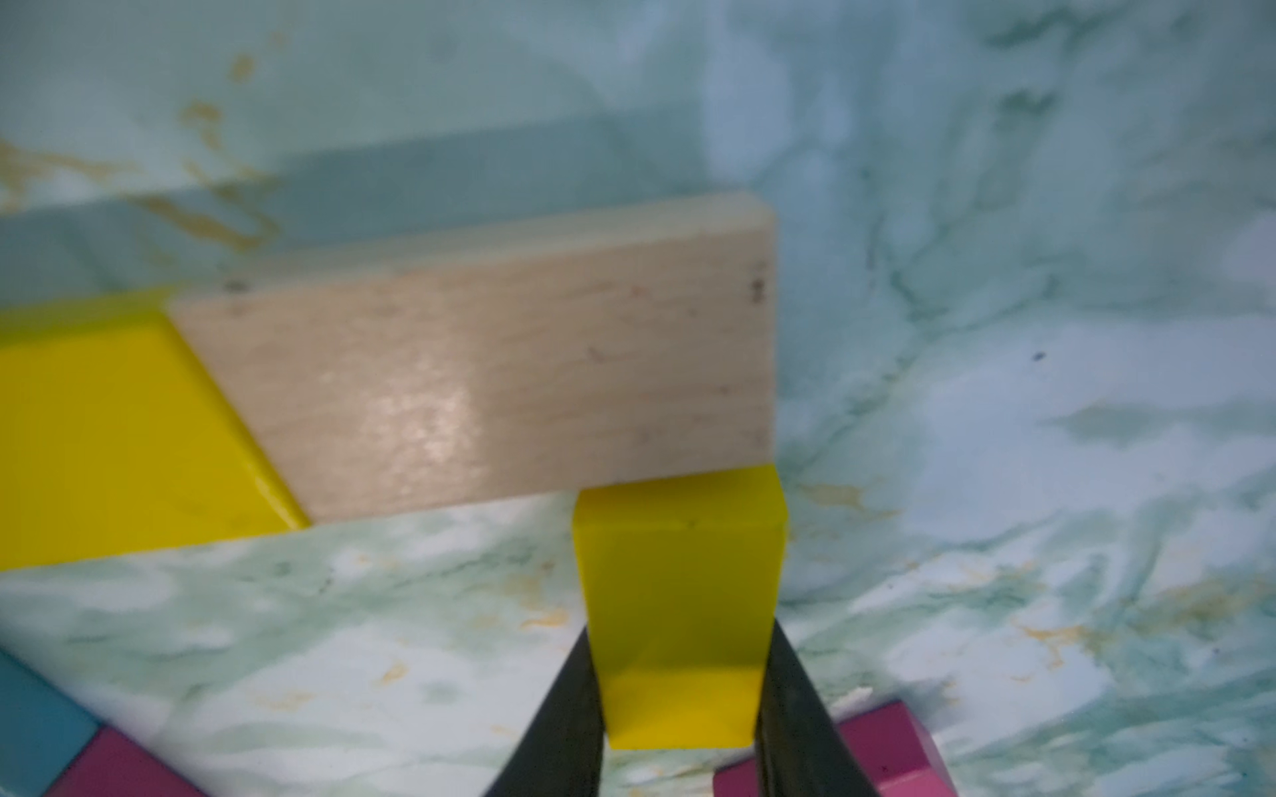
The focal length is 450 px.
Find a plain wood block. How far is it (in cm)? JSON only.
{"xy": [483, 373], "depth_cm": 5.0}
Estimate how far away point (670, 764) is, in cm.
12.9
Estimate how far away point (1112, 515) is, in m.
0.091
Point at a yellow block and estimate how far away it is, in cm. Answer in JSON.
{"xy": [681, 586], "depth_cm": 6.7}
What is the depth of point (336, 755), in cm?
11.4
